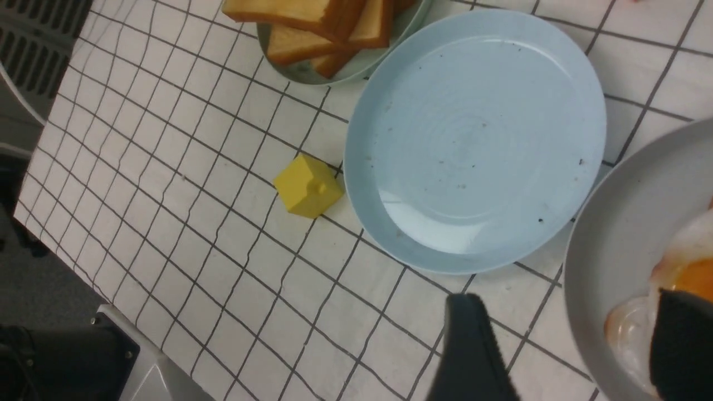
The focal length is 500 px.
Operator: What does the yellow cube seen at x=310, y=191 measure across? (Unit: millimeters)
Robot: Around 48 millimeters
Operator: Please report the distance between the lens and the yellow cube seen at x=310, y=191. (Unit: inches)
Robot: Around 15.4 inches
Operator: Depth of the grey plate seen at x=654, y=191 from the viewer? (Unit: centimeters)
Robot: Around 29.3 centimeters
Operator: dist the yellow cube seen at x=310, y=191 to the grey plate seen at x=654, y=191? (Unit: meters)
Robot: Around 0.232 meters
